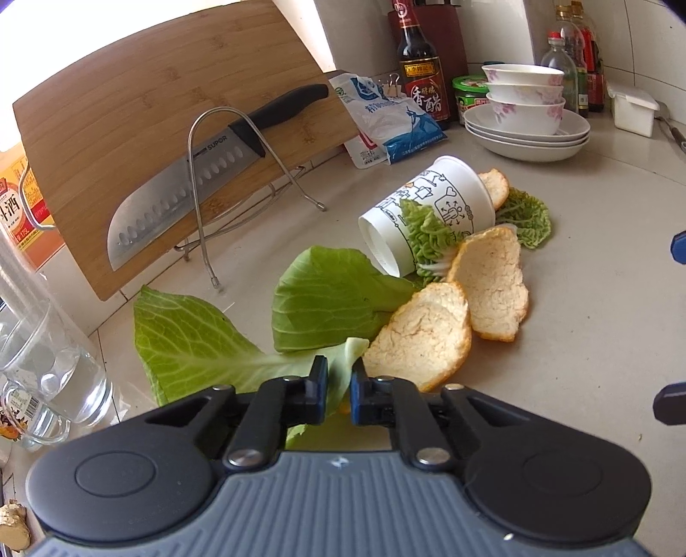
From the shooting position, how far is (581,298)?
17.3cm

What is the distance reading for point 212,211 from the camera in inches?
11.16

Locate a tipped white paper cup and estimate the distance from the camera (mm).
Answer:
(458, 182), 200 mm

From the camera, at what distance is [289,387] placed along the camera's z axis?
0.107 metres

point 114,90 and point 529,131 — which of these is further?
point 529,131

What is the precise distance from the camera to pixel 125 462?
0.164 feet

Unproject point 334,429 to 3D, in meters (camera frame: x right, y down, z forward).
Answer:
(-0.003, 0.077, 0.162)

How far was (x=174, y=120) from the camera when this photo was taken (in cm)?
25.3

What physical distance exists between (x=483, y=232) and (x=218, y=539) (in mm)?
202

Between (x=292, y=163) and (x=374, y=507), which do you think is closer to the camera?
(x=374, y=507)

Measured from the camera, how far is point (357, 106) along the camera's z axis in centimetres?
38.3

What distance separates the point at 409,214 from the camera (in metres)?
0.180

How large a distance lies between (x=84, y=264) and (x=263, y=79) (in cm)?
27.0

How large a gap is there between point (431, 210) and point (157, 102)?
0.282 meters

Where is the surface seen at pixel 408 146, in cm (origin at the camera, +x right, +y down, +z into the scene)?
(9.4, -19.2, 39.8)

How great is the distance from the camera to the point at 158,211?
250 millimetres

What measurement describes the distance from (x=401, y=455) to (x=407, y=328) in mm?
117

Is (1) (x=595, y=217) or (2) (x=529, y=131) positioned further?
(2) (x=529, y=131)
